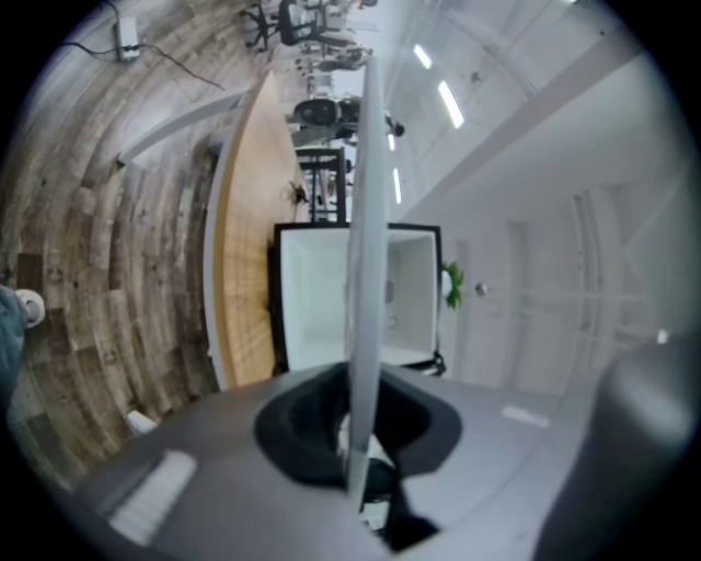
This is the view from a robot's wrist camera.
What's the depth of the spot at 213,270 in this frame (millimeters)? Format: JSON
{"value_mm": 223}
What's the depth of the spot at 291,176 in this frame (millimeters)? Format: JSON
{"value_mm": 607}
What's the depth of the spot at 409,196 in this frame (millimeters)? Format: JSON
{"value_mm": 3815}
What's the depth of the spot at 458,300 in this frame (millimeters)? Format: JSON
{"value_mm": 533}
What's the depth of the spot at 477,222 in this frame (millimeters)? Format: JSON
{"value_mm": 2163}
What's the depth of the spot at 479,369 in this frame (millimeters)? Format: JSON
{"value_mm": 2426}
